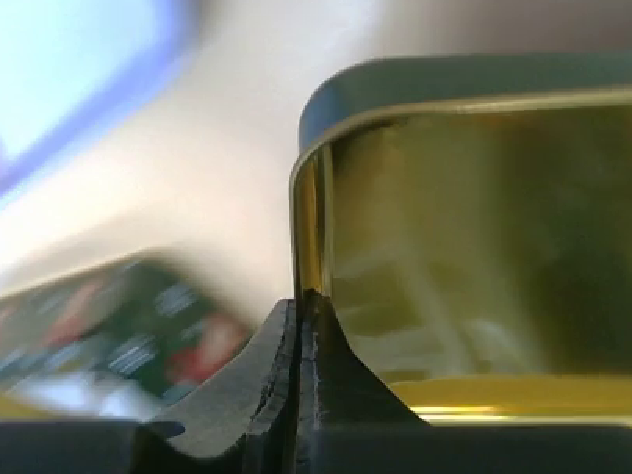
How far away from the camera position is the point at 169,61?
0.556 ft

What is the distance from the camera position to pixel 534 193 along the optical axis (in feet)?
0.52

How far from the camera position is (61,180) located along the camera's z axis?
238mm

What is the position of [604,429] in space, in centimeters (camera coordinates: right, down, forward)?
(1.6, 1.1, 3.4)

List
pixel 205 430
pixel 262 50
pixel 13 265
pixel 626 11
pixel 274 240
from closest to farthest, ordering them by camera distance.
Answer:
pixel 205 430, pixel 626 11, pixel 262 50, pixel 274 240, pixel 13 265

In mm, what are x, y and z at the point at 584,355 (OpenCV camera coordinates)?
(91, 41, 209)

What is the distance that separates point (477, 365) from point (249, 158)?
0.348 feet

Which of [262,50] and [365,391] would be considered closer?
[365,391]

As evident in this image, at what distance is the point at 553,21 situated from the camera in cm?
13.3

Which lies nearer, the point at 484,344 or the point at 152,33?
the point at 152,33

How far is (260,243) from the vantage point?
23.5cm

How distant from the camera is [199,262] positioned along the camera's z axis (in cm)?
25.8

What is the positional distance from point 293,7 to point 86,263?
0.609 ft

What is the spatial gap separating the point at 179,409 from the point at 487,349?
0.15 m

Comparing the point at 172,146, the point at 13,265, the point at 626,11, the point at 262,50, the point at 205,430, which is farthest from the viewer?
the point at 13,265

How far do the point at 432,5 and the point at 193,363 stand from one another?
0.541ft

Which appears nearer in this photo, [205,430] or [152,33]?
[205,430]

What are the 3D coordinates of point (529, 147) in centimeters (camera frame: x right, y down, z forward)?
(5.2, -2.2, 15.0)

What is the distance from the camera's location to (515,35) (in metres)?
0.14

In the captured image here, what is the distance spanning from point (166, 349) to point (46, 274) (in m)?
0.11

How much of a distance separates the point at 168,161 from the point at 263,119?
4.6 centimetres

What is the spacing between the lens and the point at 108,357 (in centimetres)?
23.5

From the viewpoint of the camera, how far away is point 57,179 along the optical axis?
0.785ft
